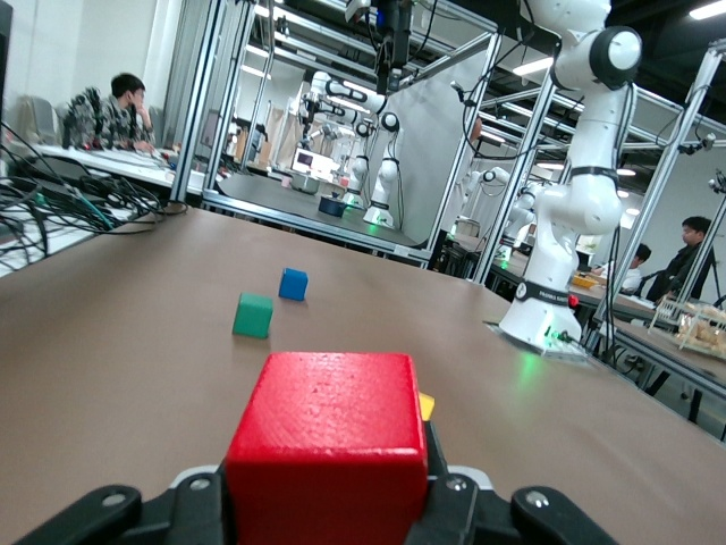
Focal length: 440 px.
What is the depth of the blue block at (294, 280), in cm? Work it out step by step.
Real span ≈ 5.9 cm
Endpoints: (291, 299), (296, 270)
Span in pixels = √((296 - 291)² + (299 - 270)²) = 29 px
Depth = focal length × real span / span in pixels = 440 × 5.9 / 29 = 89.5 cm
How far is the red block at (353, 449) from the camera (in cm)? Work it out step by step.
Real span ≈ 4.7 cm
Endpoints: (229, 449), (425, 449)
Span in pixels = 425 - 229 = 196 px
Depth = focal length × real span / span in pixels = 440 × 4.7 / 196 = 10.6 cm
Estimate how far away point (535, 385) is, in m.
0.813
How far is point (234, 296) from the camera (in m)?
0.799
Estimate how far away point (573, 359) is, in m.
1.058
